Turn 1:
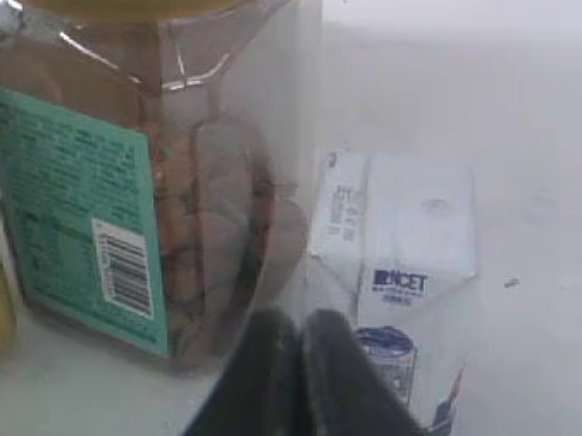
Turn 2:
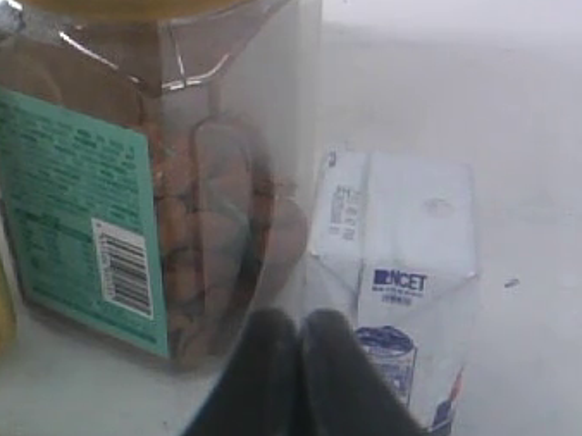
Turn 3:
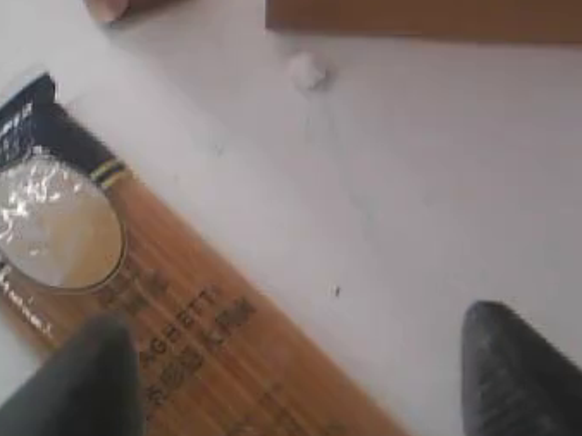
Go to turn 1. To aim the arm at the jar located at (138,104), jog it 41 mm to the left and 1 mm up.
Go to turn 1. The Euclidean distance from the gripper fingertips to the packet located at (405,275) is 109 mm.
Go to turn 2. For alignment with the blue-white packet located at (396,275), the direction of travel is right.
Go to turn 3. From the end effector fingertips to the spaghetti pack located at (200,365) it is 255 mm.
